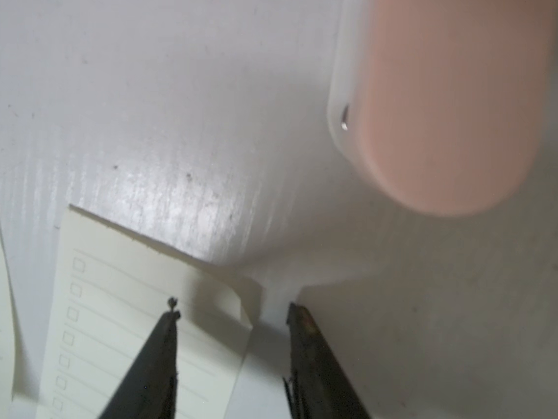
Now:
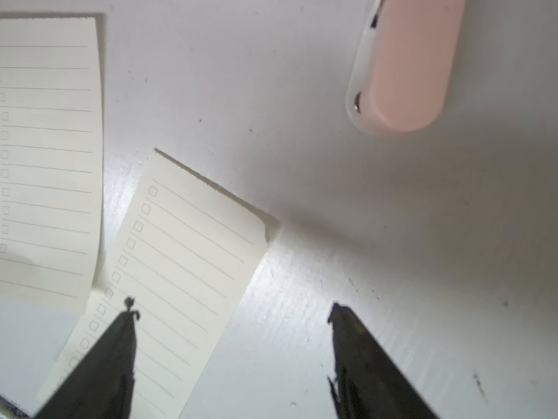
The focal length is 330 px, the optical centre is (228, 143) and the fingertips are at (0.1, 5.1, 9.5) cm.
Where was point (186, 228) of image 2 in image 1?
[130, 312]
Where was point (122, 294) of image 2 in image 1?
[75, 405]
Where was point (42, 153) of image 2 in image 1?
out of view
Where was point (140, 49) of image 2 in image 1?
[18, 71]
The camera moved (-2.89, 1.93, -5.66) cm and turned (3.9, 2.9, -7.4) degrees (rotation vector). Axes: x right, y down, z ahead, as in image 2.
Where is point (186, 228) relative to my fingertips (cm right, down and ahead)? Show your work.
In image 1: (130, 312)
Lens distortion: small
Corrected for the turn = (130, 312) rotated by (-3.9, -2.9, 7.4) degrees = (84, 329)
Shift in x = 84 - 186 = -102 px
Pixels from centre = 84 - 228 = -144 px
Depth = (focal length · move right - pixels from centre · move ahead) / shift = (330 · (-2.89) - (-144) · (-5.66)) / (-102) = (-953.7 - 815.04) / (-102) = -1768.74 / (-102) = 17.3 cm
Right of the camera ≈ -2.2 cm
Down from the camera ≈ 4.2 cm
From the fingertips = (right, down, depth) - fingertips = (-2.2, 4.2, 17.3) - (0.1, 5.1, 9.5) = (-2.3, -0.9, 7.8) cm
If I closed now, would that point be between the fingertips? no
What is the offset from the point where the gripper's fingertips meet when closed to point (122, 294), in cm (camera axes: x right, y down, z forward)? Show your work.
In image 1: (75, 405)
Lens distortion: small
Corrected for the turn = (75, 405) rotated by (-3.9, -2.9, 7.4) degrees = (7, 427)
Shift in y = 427 - 294 = 133 px
Pixels from centre = 427 - 143 = 284 px
Depth = (focal length · move down - pixels from centre · move ahead) / shift = (330 · 1.93 - 284 · (-5.66)) / 133 = (636.9 - (-1607.44)) / 133 = 2244.34 / 133 = 16.9 cm
Right of the camera ≈ -5.5 cm
Down from the camera ≈ 7.2 cm
From the fingertips = (right, down, depth) - fingertips = (-5.5, 7.2, 16.9) - (0.1, 5.1, 9.5) = (-5.6, 2.1, 7.4) cm
If I closed now, would that point be between the fingertips? no
